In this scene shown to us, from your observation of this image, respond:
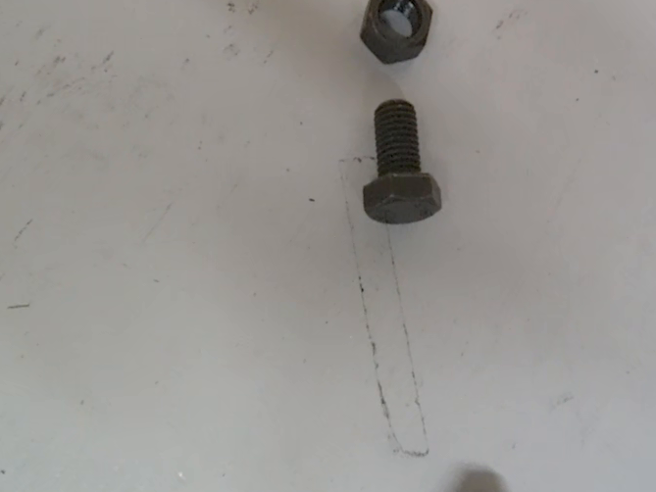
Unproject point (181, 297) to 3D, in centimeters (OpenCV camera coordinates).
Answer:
(-4.2, 1.4, 19.9)

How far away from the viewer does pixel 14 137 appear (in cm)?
19.7

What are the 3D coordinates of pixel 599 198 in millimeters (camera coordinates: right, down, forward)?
(95, -16, 222)

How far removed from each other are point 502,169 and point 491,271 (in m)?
0.033

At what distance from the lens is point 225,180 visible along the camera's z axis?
204mm

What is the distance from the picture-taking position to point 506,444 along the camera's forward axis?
0.208 m

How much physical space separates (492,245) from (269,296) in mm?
75

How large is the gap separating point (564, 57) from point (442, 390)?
0.117 meters

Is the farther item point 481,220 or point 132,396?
point 481,220

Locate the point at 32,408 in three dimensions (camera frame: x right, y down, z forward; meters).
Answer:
(-0.081, 0.042, 0.190)

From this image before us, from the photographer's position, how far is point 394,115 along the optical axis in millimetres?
202

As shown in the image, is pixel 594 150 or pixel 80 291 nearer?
pixel 80 291

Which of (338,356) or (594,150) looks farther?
(594,150)

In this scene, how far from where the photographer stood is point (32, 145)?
198mm

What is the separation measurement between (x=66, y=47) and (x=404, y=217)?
112 millimetres

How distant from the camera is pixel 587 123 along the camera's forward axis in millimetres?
224

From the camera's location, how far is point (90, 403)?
19.2 centimetres

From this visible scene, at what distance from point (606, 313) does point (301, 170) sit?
0.368 feet

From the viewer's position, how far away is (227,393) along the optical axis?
19.7cm

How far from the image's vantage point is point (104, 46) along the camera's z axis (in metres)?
0.204

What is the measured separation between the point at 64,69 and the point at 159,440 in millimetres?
106
